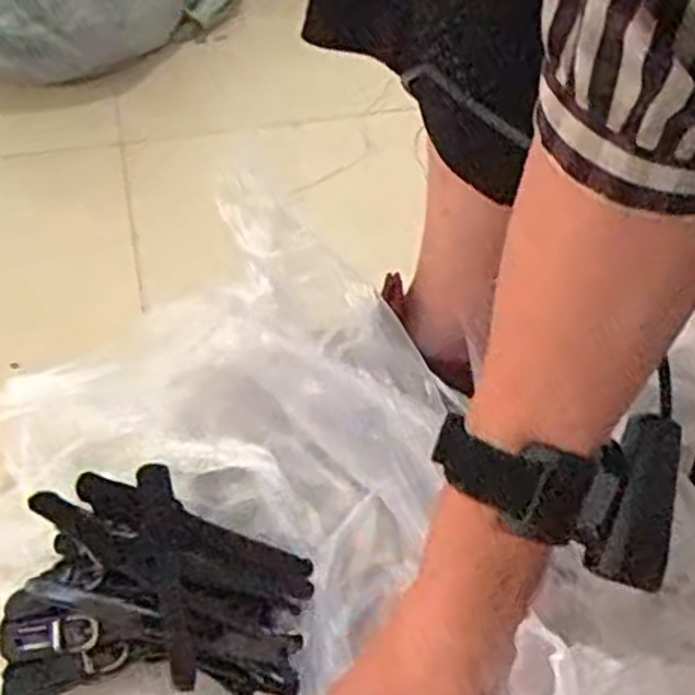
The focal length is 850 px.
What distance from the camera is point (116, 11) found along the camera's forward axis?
2.516 feet

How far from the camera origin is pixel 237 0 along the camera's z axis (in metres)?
0.861

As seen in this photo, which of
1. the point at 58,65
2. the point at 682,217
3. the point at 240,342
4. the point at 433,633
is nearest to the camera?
the point at 682,217

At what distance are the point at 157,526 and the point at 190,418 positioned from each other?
5.9 cm

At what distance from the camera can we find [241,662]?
422 mm

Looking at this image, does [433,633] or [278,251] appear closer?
[433,633]

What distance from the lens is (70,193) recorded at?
74.5 centimetres

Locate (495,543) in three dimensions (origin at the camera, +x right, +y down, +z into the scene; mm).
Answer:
(55, 73, 312)

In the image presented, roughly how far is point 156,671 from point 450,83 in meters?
0.330

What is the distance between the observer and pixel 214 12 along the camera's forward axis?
2.795 ft

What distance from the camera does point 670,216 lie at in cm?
28.3

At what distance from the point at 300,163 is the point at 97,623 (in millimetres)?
443

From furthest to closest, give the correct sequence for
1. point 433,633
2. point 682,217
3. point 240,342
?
1. point 240,342
2. point 433,633
3. point 682,217

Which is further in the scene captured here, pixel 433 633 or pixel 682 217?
pixel 433 633

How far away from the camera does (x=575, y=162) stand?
280 millimetres

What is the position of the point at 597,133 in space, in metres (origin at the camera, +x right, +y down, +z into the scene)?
(0.081, -0.069, 0.273)

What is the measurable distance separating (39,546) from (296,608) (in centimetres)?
14.7

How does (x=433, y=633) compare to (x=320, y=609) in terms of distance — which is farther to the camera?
(x=320, y=609)

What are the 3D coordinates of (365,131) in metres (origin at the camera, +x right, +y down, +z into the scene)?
(0.017, -0.190, 0.751)

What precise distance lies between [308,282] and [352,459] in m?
0.090

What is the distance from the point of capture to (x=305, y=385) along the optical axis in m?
0.392

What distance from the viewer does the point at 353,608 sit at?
17.19 inches
